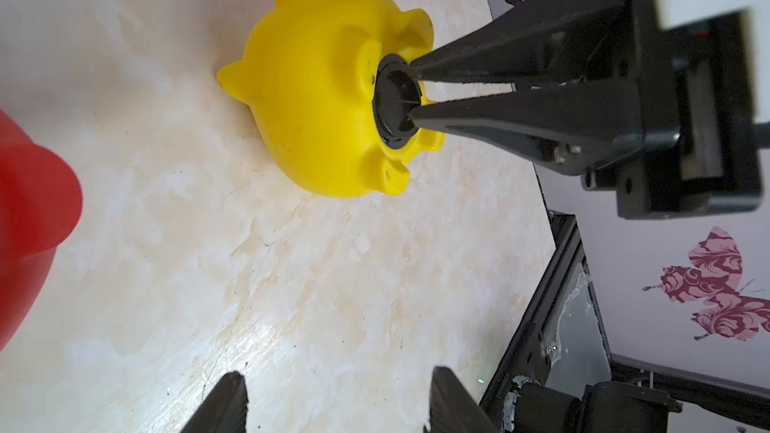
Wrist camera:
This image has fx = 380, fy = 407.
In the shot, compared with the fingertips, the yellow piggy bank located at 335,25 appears higher.
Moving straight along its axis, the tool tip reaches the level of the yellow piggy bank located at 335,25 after 13.0 centimetres.
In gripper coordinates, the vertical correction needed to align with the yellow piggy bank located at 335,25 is 6.8 centimetres up.
